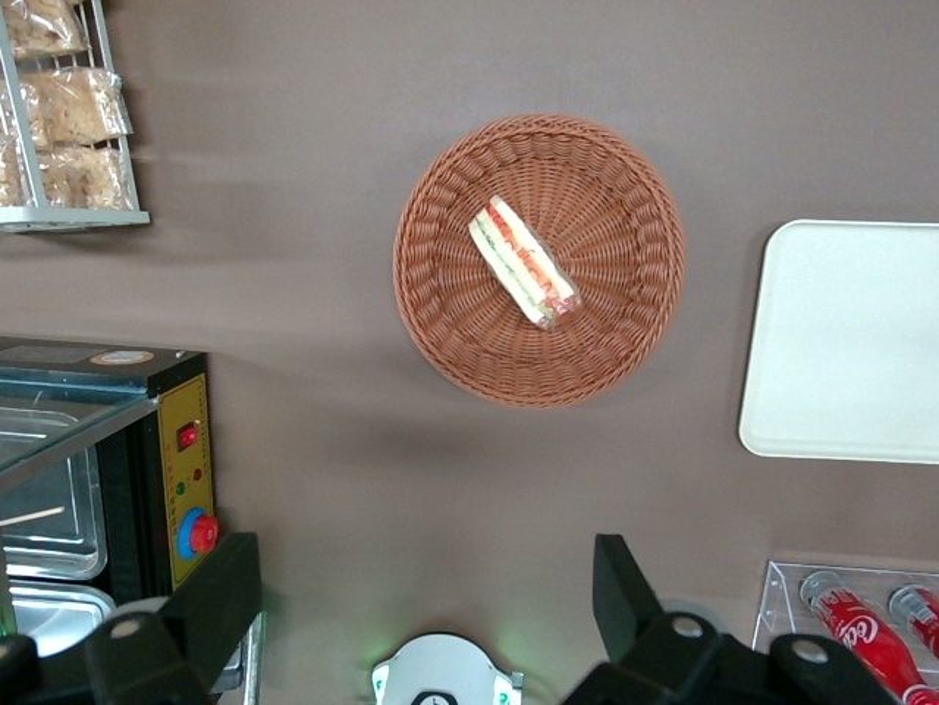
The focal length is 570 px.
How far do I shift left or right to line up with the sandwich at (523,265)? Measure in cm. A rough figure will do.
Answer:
6 centimeters right, more or less.
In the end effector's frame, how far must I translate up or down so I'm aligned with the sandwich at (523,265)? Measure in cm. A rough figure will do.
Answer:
Go 8 centimeters up.
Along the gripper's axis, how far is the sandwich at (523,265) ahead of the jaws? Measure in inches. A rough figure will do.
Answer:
Approximately 15 inches.
